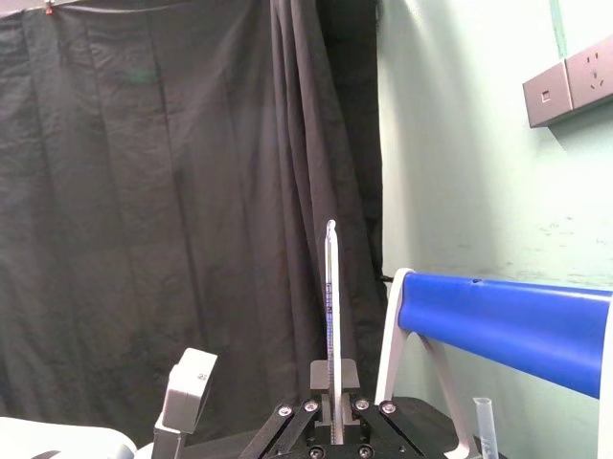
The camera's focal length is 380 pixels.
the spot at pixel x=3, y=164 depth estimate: 45.3 in
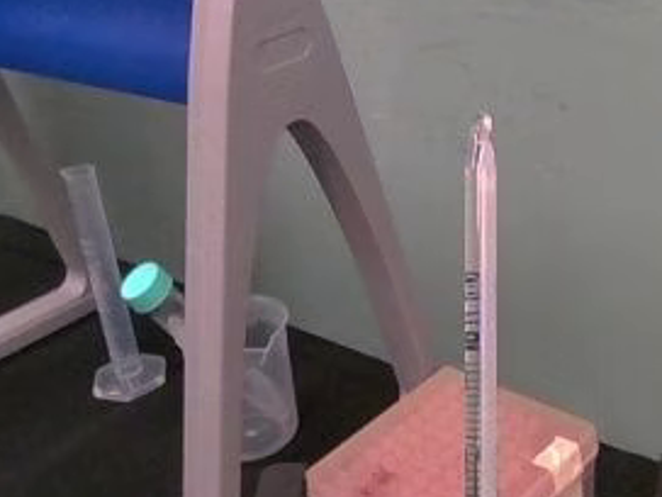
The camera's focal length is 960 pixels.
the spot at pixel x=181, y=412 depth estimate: 21.5 in
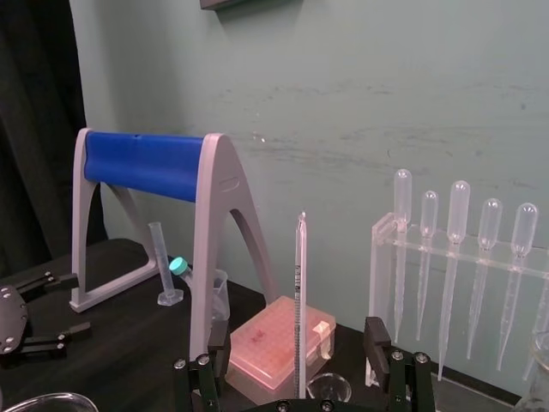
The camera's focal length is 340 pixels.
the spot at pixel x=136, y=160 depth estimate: 16.6 in
